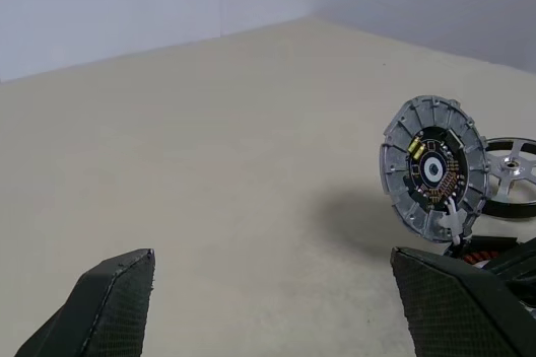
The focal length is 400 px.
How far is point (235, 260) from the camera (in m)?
0.263
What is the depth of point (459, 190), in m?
0.226
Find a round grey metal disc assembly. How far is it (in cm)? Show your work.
Position in the image: (434, 168)
Endpoints: (431, 240), (438, 96)
Apparent span = sqrt((438 - 431)^2 + (240 - 96)^2) = 144 px
Actual span ≈ 8.2 cm
Depth = focal length * actual span / apparent span = 400 * 8.2 / 144 = 22.8 cm
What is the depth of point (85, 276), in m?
0.078
